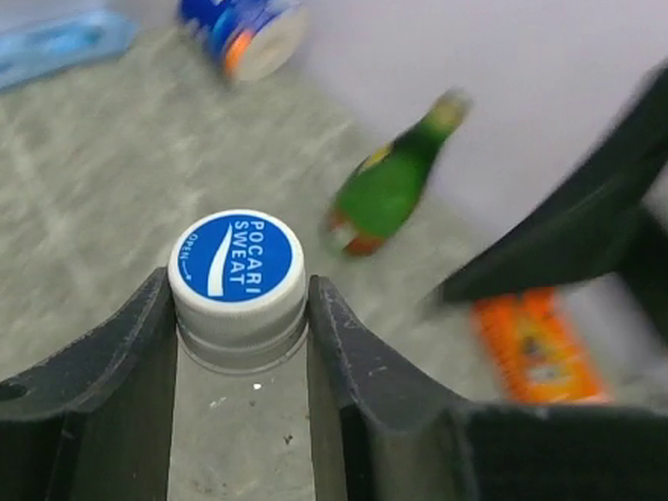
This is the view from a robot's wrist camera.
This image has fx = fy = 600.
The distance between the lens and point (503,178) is 694 mm.
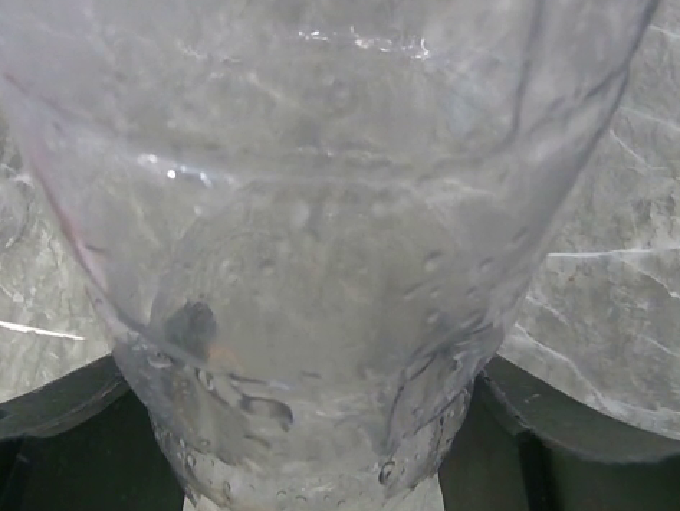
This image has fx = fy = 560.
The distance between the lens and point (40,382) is 305 mm.
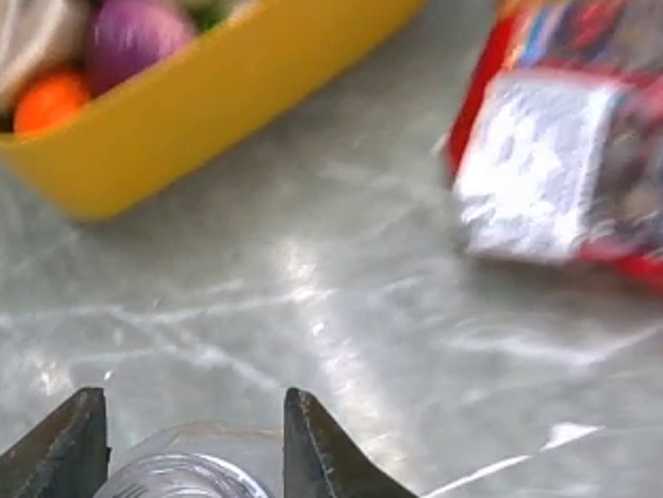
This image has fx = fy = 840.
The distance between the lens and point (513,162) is 426 mm.
